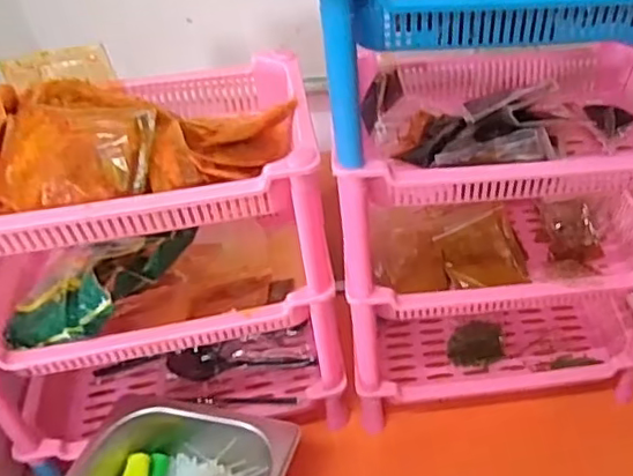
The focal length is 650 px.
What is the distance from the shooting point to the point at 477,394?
26.80 inches

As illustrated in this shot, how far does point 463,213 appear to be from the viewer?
0.627m

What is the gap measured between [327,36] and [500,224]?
0.303 m

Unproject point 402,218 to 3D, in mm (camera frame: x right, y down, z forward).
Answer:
(82, -18, 599)

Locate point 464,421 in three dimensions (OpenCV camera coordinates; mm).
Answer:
(180, 218, 772)

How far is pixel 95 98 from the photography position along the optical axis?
57.1 centimetres

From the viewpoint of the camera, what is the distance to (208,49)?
0.762 m

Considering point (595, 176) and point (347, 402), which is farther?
point (347, 402)

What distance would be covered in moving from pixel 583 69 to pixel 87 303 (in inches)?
19.92

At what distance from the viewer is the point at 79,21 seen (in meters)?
0.748

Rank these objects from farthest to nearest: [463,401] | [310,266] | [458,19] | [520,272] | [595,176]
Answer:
[463,401] → [520,272] → [310,266] → [595,176] → [458,19]

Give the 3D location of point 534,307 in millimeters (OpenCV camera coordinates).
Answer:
(268, 86, 770)

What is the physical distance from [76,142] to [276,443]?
293mm

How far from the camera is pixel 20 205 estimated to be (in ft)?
1.643

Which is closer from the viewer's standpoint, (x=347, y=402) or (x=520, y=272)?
(x=520, y=272)

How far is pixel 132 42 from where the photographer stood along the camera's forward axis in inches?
30.33

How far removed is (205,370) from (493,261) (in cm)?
33.8

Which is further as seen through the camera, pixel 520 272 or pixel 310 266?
pixel 520 272

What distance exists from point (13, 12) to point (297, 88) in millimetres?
356

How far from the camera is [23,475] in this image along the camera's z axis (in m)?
0.676

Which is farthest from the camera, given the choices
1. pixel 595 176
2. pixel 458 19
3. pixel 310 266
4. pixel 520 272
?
pixel 520 272

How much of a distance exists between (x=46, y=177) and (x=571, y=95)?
0.482 meters

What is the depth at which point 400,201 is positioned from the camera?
1.678 feet
